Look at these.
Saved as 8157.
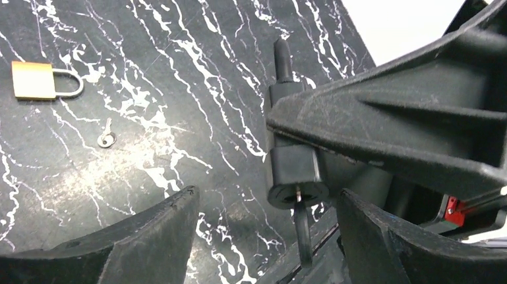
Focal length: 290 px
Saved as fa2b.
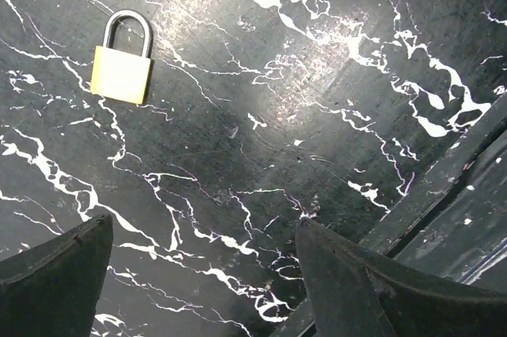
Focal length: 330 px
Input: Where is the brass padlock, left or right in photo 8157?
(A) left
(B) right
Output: A
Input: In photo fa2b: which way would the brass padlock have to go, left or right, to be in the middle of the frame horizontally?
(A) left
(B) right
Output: B
